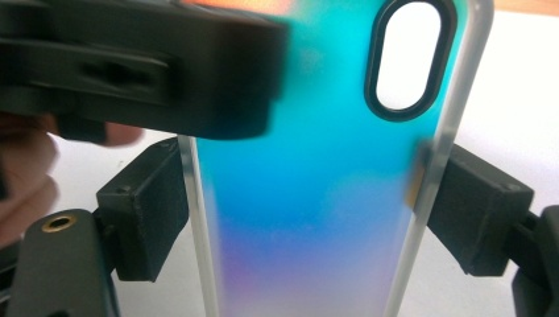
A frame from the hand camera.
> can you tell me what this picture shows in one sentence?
a shiny blue and purple phone case with clear edges sits between black gripper jaws over a white surface, with another black part and some fingers at the left.
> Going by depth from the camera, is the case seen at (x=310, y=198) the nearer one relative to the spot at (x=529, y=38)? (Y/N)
Y
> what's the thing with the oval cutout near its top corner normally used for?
it's normally used to protect a phone from scratches and knocks.
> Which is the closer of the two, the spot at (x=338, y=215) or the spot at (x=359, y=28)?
the spot at (x=359, y=28)
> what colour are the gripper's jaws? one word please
black
